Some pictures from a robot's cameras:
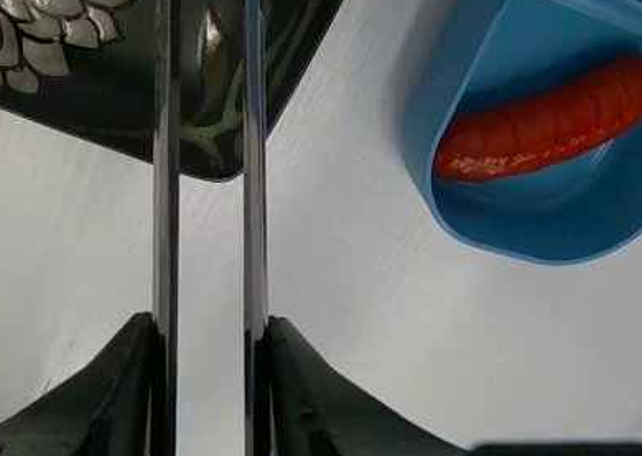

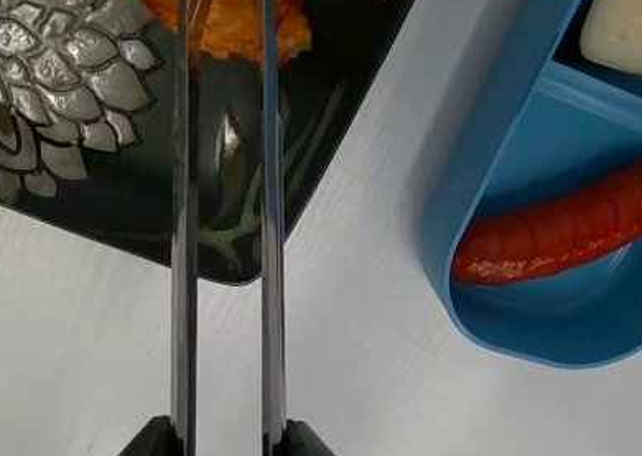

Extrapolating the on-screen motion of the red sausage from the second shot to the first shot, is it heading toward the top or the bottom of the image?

the top

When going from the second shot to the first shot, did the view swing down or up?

down

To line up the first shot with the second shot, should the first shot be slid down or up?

down

